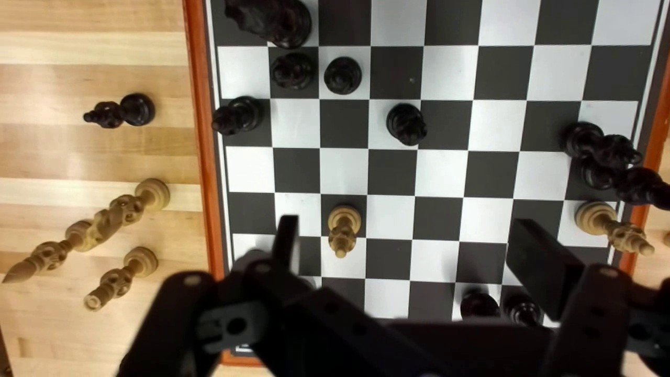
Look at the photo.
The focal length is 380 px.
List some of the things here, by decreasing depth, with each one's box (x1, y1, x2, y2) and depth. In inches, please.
- light wooden chess piece: [84, 247, 159, 312]; 14.6 in
- light wooden chess piece: [87, 179, 170, 246]; 13.7 in
- light wooden chess piece: [2, 220, 95, 283]; 13.0 in
- black chess piece: [460, 289, 500, 319]; 12.8 in
- black chess piece: [502, 294, 542, 327]; 12.8 in
- black chess piece: [83, 93, 155, 129]; 12.7 in
- light wooden chess piece: [328, 206, 362, 258]; 12.3 in
- light wooden chess piece: [575, 202, 655, 256]; 11.8 in
- black chess piece: [562, 122, 642, 170]; 11.1 in
- black chess piece: [270, 53, 316, 90]; 11.1 in
- black chess piece: [324, 57, 362, 95]; 11.0 in
- black chess piece: [211, 96, 264, 136]; 11.0 in
- black chess piece: [386, 104, 427, 146]; 10.5 in
- chess board: [203, 0, 668, 321]; 10.4 in
- black chess piece: [225, 0, 312, 49]; 9.8 in

